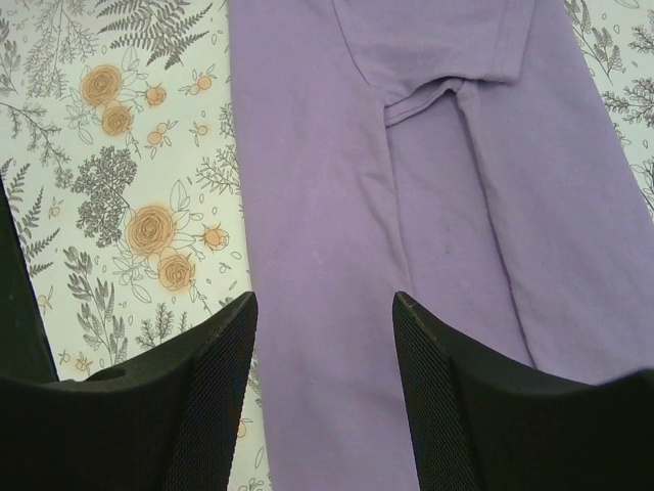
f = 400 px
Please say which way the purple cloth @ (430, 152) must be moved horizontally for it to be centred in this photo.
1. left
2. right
1
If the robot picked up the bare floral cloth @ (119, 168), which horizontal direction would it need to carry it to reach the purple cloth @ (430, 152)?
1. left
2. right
2
